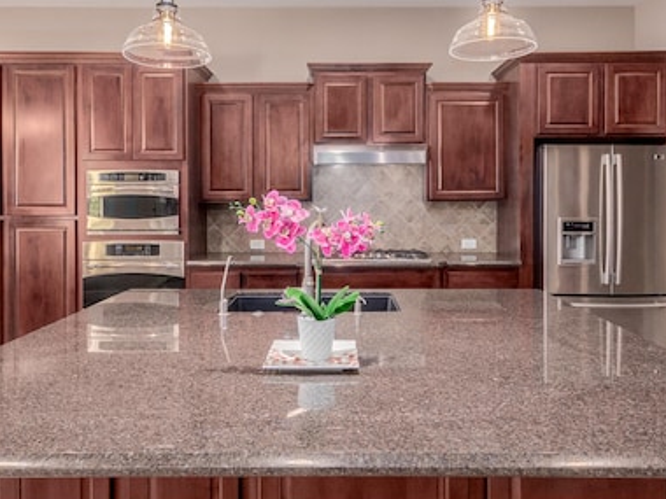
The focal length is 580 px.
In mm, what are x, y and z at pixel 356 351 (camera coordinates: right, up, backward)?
(71, -298, -1761)

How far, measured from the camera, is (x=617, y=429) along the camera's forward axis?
3.78 ft

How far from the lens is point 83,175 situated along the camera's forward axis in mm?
4167

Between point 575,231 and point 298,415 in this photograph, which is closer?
point 298,415

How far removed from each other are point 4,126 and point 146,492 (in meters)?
3.70

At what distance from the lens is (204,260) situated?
4229 mm

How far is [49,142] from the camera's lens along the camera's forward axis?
4.16 metres

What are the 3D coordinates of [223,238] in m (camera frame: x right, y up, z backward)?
(-0.91, 0.10, -4.82)

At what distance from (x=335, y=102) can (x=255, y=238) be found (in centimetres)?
130

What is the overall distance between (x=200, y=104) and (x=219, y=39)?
0.68 meters

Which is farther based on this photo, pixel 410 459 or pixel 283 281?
pixel 283 281

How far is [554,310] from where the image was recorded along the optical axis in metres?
2.37

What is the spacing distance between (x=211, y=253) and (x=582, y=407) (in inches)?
151

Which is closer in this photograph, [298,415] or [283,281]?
[298,415]

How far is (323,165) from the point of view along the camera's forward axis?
15.5ft

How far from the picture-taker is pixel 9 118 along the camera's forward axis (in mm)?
4139

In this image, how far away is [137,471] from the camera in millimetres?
1045

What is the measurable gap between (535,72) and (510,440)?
347 centimetres

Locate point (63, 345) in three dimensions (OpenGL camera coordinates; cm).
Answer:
(-84, -29, -184)

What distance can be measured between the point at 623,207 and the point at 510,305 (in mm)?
1958

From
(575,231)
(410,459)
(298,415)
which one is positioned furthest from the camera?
(575,231)

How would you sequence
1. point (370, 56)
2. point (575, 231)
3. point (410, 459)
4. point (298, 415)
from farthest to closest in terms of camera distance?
point (370, 56), point (575, 231), point (298, 415), point (410, 459)

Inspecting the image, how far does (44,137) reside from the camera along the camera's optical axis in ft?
13.6
